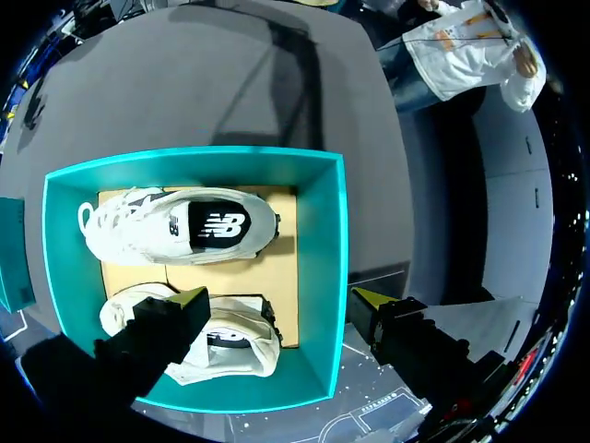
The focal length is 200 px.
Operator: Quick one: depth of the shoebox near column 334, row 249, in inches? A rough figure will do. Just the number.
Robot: 7
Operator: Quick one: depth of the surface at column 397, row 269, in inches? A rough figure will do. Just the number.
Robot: 15
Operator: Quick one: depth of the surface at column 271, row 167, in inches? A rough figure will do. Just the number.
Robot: 8
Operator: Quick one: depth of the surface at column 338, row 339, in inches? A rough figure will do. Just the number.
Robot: 7
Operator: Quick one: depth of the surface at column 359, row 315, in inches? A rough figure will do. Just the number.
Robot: 3
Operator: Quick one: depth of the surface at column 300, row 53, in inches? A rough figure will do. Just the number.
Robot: 13
